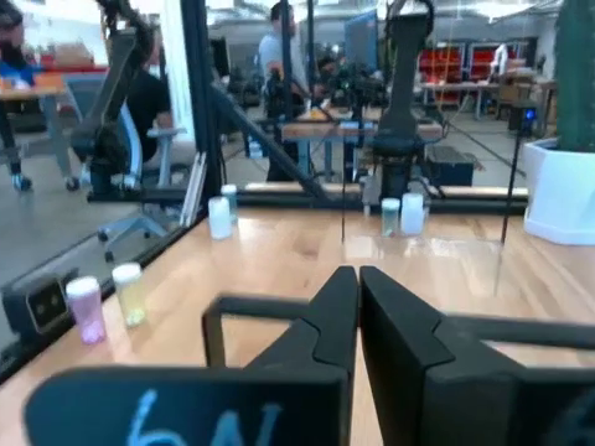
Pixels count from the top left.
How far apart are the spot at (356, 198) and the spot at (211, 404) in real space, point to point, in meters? My estimate is 0.761 m.
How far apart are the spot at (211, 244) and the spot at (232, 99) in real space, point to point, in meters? My estimate is 0.315 m.
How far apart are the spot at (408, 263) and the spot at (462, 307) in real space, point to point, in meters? My estimate is 0.109 m.
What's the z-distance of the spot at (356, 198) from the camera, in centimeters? Depth: 78.3 cm.
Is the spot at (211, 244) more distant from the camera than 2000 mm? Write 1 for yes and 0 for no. 0
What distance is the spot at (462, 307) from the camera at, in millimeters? Around 352 mm.
